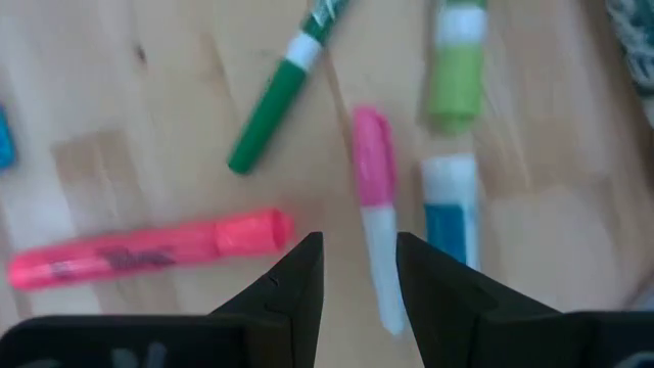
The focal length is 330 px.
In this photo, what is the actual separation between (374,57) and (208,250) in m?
0.097

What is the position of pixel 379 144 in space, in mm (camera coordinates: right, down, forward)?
(18, -15, 120)

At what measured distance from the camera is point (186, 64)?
0.444 ft

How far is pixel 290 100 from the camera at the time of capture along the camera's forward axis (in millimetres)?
126

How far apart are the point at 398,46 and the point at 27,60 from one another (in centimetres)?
16.0

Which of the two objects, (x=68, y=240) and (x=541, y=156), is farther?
(x=68, y=240)

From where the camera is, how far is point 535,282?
12.5 cm

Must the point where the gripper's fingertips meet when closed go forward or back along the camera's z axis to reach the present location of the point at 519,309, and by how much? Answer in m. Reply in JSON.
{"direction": "back", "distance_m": 0.051}

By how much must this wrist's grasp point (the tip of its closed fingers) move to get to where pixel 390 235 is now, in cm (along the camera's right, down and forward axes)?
(1.3, 0.0, 1.8)

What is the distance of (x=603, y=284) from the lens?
12.2cm

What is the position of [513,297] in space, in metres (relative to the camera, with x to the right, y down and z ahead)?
(0.035, 0.021, 0.063)

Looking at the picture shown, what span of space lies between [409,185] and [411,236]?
0.031 m

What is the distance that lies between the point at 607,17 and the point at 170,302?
0.201 metres

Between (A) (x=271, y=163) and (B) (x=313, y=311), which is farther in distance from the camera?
(A) (x=271, y=163)

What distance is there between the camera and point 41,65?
144 millimetres

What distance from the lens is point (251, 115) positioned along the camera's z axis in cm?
12.7

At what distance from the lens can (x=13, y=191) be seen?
0.151 meters

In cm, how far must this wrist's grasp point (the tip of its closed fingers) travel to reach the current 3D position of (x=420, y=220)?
3.2

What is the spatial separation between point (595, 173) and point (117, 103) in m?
0.191

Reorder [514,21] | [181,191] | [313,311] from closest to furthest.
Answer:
[313,311]
[514,21]
[181,191]

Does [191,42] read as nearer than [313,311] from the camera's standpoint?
No

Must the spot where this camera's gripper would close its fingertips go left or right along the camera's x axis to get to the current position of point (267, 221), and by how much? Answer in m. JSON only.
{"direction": "left", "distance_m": 0.034}

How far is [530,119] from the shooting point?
0.395 ft

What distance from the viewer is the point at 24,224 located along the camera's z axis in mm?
152

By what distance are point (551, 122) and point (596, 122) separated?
0.015 m

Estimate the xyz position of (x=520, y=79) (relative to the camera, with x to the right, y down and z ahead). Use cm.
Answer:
(7.0, -3.9, 12.0)

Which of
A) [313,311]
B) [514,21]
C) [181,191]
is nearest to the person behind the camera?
[313,311]
